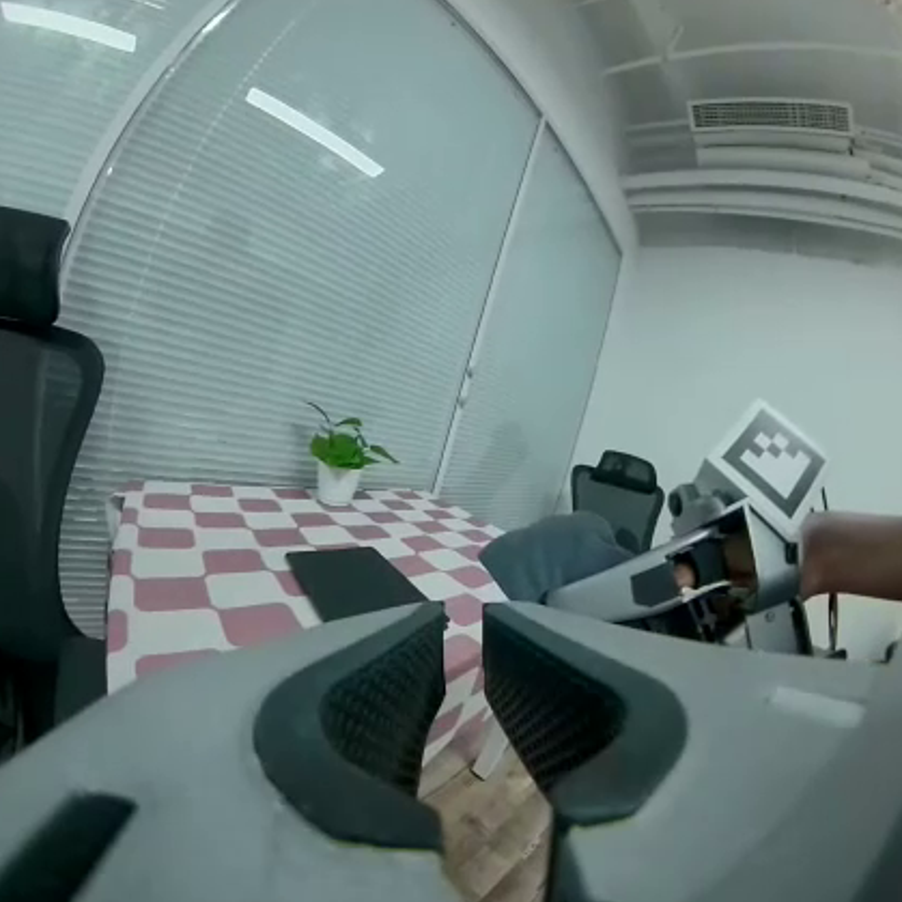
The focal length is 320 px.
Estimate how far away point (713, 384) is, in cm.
166.2
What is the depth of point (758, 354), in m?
1.539
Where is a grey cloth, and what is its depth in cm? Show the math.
Pixel: (565, 550)
Edges: (497, 580), (610, 526)
Size in the image = sqrt((610 - 497)^2 + (580 - 526)^2) = 125 px
Physical size ≈ 8.5 cm
Distance = focal length * physical size / size in the image = 320 * 8.5 / 125 = 21.8 cm
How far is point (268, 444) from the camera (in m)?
0.700
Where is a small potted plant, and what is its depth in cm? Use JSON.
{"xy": [341, 446], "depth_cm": 70.9}
